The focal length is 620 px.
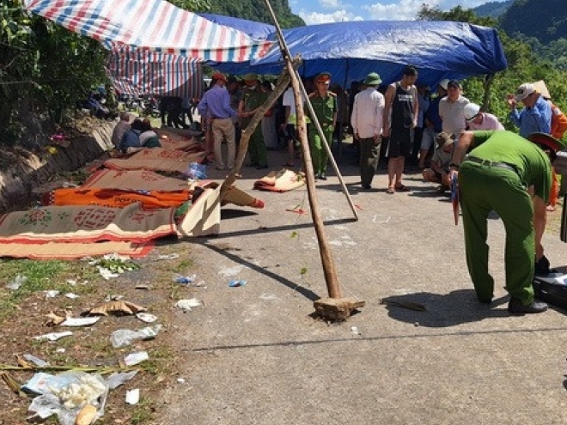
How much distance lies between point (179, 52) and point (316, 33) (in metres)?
6.42

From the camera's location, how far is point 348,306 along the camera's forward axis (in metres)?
4.85

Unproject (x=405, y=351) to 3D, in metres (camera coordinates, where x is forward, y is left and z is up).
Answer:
(4.23, -0.84, -0.96)

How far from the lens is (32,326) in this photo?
4930 millimetres

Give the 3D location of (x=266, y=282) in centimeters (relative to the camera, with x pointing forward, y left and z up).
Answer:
(587, 16, -66)

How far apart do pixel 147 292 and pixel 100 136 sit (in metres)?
10.4

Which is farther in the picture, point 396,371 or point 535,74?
point 535,74

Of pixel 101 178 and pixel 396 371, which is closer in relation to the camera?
pixel 396 371

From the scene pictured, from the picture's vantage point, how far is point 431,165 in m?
10.3

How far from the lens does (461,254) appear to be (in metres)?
6.51

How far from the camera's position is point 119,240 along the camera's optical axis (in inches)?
281

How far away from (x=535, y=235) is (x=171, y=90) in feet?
53.2

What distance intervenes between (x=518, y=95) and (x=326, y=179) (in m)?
3.93

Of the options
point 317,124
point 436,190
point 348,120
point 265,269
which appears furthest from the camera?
point 348,120

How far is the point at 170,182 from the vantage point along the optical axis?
929 centimetres

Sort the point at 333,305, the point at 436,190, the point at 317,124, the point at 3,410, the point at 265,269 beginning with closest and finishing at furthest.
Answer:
the point at 3,410, the point at 333,305, the point at 265,269, the point at 317,124, the point at 436,190

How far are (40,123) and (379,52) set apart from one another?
682 centimetres

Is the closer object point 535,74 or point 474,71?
point 474,71

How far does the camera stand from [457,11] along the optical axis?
5885 cm

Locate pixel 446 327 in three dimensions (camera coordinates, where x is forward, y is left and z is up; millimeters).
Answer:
(4599, -1224, -866)

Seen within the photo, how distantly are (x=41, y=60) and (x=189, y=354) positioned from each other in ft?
30.3

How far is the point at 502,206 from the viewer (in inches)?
177

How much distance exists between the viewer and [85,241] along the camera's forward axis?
7.07m
